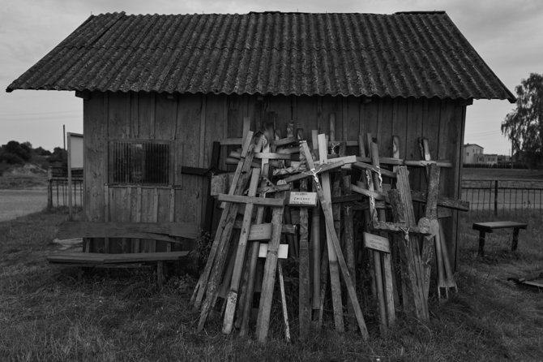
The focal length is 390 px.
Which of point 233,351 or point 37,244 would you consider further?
point 37,244

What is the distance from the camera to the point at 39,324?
449cm

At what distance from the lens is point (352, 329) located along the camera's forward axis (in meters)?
4.49

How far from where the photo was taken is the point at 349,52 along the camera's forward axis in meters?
6.50

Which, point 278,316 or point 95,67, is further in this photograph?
point 95,67

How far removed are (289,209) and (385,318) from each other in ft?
5.83

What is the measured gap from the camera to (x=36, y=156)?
45969 mm

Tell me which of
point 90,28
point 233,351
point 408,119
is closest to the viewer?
point 233,351

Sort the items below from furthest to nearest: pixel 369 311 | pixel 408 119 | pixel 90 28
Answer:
pixel 90 28
pixel 408 119
pixel 369 311

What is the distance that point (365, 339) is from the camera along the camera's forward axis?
430 centimetres

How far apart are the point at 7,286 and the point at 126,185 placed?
224 centimetres

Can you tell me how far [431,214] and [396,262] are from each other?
2.63ft

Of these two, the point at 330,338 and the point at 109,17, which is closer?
the point at 330,338

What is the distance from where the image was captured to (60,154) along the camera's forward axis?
41.8m

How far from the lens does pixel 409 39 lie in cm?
684

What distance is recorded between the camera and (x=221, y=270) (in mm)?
4801

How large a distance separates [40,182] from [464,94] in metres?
29.5

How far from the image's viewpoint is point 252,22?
25.3 feet

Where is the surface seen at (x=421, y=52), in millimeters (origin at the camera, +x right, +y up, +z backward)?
(2485, 2124, -6398)

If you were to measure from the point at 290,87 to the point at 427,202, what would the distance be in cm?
250

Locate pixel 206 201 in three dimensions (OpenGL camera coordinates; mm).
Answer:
(-1026, -325, -6086)

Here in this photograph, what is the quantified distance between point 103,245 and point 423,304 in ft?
15.9

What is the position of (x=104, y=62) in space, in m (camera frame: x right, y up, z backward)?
(-2.68, 1.89, -6.22)
